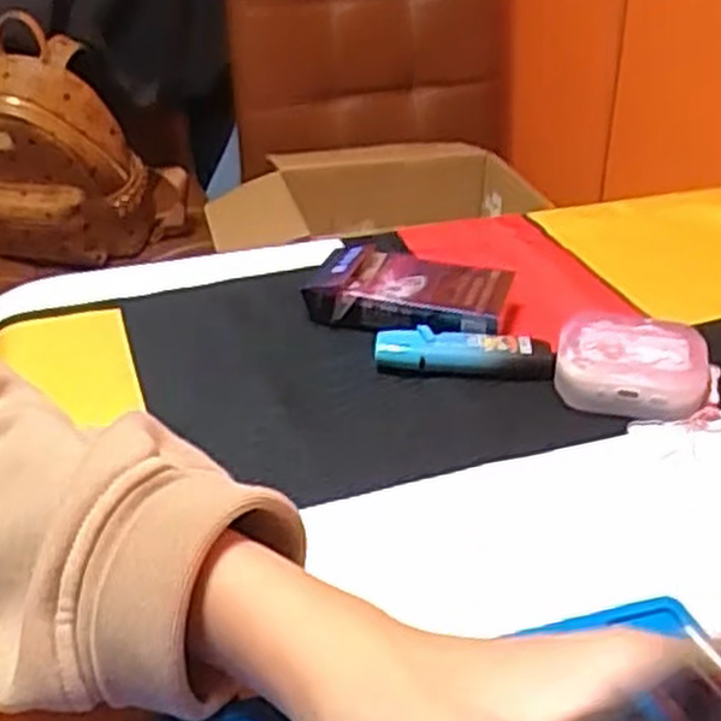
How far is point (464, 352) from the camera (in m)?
0.443
